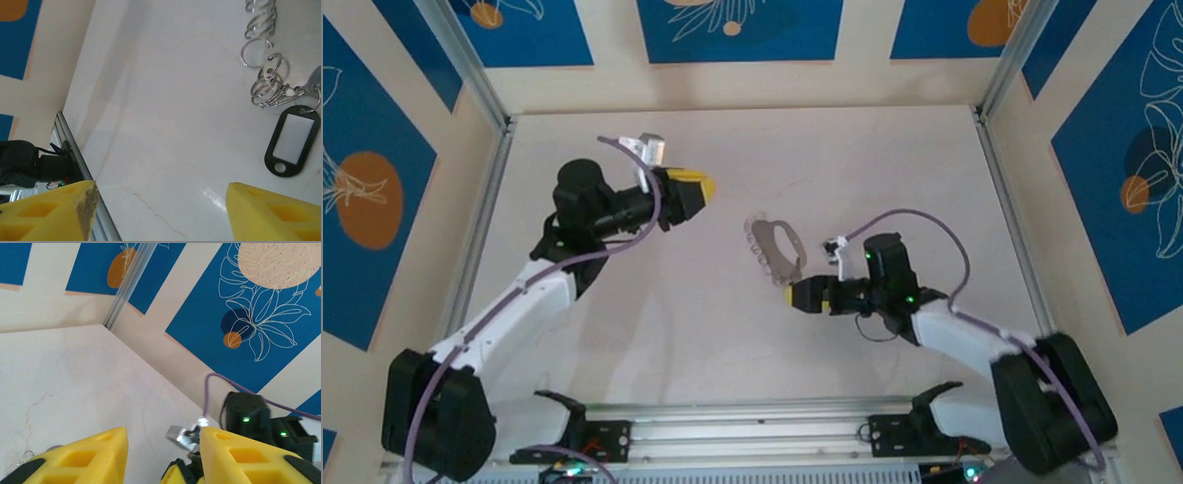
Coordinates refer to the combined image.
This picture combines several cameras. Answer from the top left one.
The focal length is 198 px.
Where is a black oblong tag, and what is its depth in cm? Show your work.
Pixel: (292, 143)
Edges: (278, 176), (305, 106)
Span in pixels = √((305 − 278)² + (176 − 106)²) = 75 px
Physical span ≈ 4.9 cm
Depth = focal length × physical span / span in pixels = 198 × 4.9 / 75 = 12.9 cm
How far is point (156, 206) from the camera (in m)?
0.220
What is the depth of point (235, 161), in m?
0.159
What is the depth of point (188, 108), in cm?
21.0
